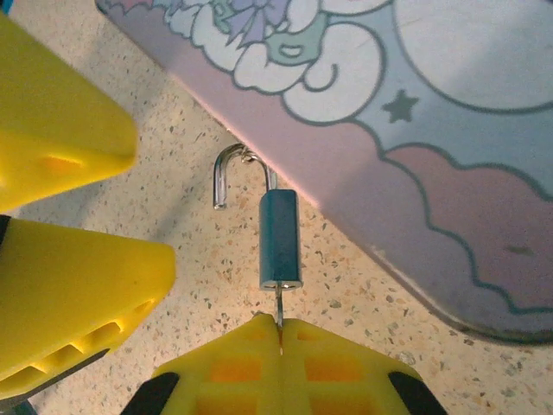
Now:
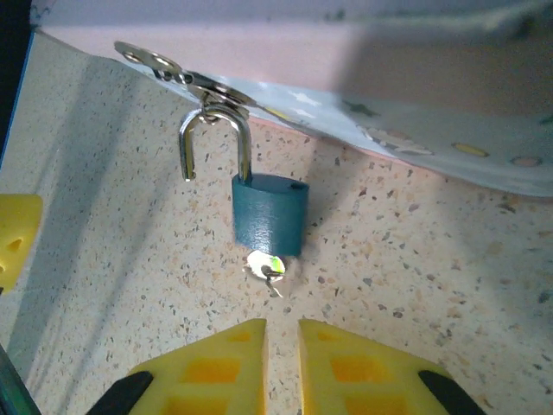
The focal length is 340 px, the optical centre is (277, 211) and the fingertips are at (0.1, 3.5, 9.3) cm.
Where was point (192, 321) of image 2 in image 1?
[230, 317]
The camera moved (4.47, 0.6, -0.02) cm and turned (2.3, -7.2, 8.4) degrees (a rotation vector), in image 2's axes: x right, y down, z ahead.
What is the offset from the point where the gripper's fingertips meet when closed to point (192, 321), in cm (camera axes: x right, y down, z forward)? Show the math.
In image 1: (230, 317)
Lens distortion: small
Without the rotation = (230, 317) rotated by (-2.3, 7.2, -8.4) degrees = (290, 334)
Parallax in x = 290 - 192 = 98 px
Pixels from centre = 290 - 277 = 13 px
Depth = (focal length × move right - pixels from centre × move ahead) / parallax = (340 × 4.47 - 13 × (-0.02)) / 98 = (1519.8 - (-0.26)) / 98 = 1520.06 / 98 = 15.5 cm
Right of the camera = (x - centre x) × depth / focal length = (192 - 277) × 15.5 / 340 = -3.9 cm
Down from the camera = (y - centre y) × depth / focal length = (321 - 211) × 15.5 / 340 = 5.0 cm
From the fingertips = (right, down, depth) - fingertips = (-3.9, 5.0, 15.5) - (0.1, 3.5, 9.3) = (-4.0, 1.5, 6.2) cm
If I closed now, would that point be between the fingertips? no
